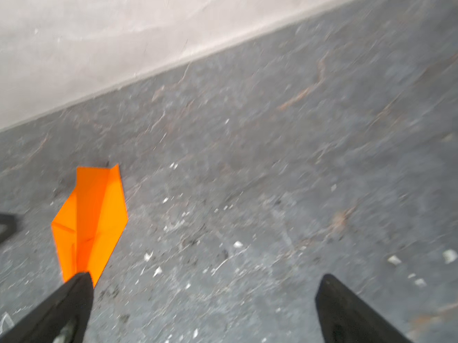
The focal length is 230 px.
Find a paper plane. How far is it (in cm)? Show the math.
Pixel: (90, 220)
Edge pixels: (60, 209), (120, 237)
Size in pixels = sqrt((120 - 60)**2 + (237 - 209)**2) = 66 px
Physical size ~ 10.8 cm
Distance from the camera = focal length * physical size / size in pixels = 230 * 10.8 / 66 = 37.6 cm
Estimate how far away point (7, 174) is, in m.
0.492
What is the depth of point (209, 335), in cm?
25.9
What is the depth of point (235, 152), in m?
0.349
